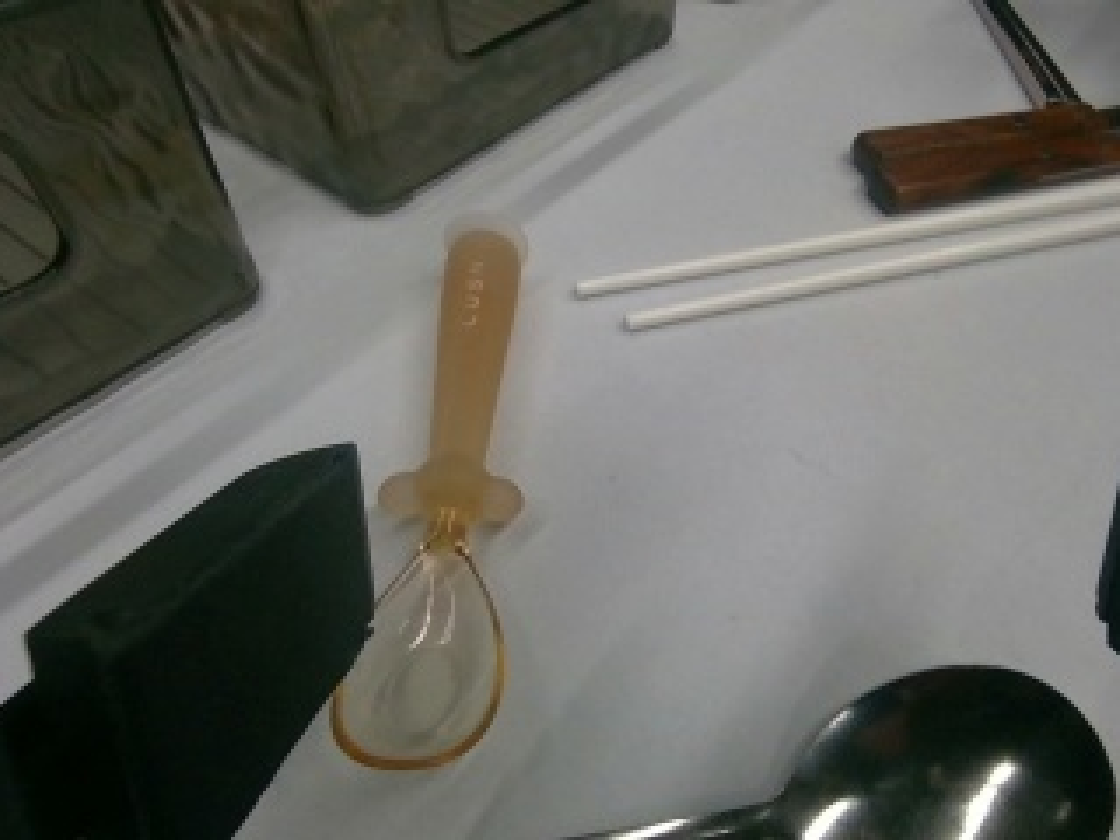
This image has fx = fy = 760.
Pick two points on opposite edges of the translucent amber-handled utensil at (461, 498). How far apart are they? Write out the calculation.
Physical span ≈ 2.6 cm
Endpoints: (386, 482), (516, 511)
Apparent span = √((516 - 386)² + (511 - 482)²) = 133 px
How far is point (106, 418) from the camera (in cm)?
16.4
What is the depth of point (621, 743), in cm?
13.3
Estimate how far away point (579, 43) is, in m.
0.242
